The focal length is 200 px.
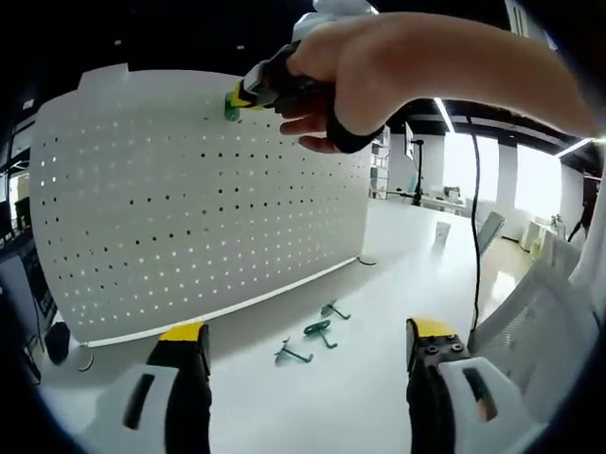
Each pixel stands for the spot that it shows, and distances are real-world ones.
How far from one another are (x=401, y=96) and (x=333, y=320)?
0.323m

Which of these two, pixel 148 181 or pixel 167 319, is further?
pixel 167 319

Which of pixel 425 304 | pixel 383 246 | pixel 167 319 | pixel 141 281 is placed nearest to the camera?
pixel 141 281

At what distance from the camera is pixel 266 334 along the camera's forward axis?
27.4 cm

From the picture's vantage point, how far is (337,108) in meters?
0.116

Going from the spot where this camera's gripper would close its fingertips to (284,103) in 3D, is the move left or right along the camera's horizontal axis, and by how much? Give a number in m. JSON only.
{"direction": "left", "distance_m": 0.020}

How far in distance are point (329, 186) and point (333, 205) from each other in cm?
4.6

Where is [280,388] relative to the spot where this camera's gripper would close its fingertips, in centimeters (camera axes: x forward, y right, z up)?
(5.9, -2.8, -13.7)

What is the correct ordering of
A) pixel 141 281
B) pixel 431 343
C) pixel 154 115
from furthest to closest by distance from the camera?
1. pixel 141 281
2. pixel 154 115
3. pixel 431 343

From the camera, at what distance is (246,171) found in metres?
0.282

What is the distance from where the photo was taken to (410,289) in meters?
0.398

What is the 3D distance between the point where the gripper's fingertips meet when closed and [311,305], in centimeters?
24.7

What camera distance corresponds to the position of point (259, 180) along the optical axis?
301 millimetres

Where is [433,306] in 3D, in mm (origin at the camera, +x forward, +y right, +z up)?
(328, 259, -156)

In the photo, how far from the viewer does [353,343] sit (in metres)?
0.260

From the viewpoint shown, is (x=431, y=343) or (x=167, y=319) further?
(x=167, y=319)

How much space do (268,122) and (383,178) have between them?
15.416 feet

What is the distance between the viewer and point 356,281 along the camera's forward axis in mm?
444

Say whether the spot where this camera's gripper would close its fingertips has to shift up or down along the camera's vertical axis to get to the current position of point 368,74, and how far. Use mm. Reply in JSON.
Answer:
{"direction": "up", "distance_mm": 132}

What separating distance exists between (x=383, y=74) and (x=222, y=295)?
0.345m

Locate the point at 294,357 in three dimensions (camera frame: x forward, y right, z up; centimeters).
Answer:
(23.5, -1.6, -17.3)

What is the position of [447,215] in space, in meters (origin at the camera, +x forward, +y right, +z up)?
(1.455, 1.249, 0.138)

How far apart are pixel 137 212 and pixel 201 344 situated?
0.688 feet

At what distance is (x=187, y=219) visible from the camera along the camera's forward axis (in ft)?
0.782

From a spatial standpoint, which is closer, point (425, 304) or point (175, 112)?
point (175, 112)

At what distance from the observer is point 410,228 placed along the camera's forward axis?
0.940 m

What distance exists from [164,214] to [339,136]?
22.8 cm
